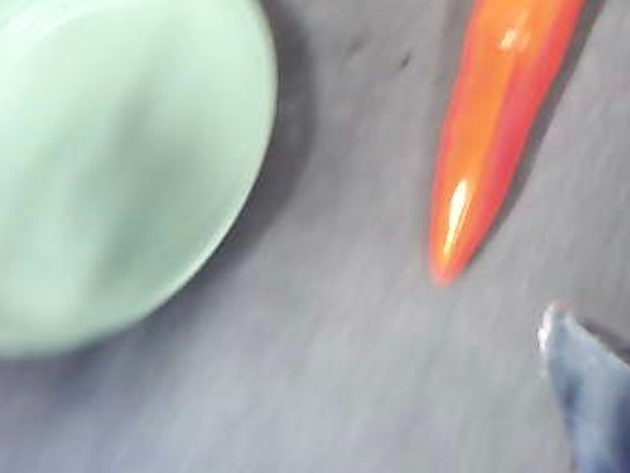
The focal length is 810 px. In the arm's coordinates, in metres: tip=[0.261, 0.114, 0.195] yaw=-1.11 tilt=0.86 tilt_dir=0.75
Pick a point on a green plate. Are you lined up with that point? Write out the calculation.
Green plate: at (80, 136)
Spot straight below the gripper: (425, 452)
Gap right in the image ≈ -0.154 m
Gap up in the image ≈ 0.147 m
Image right, in the arm's axes = (cos(yaw), sin(yaw)) = (cos(-1.11), sin(-1.11)) = (0.445, -0.896)
Image up, in the arm's axes = (-sin(yaw), cos(yaw)) = (0.896, 0.445)
Move = gap right × image right + gap up × image up = -0.154 × (0.445, -0.896) + 0.147 × (0.896, 0.445) = (0.063, 0.203) m
Target = tip + move = (0.261, 0.114) + (0.063, 0.203) = (0.324, 0.317) m
Length of the move = √(0.063² + 0.203²) = 0.213 m
Lined up (within 0.02 m)? 0.213 ≥ 0.02, so no
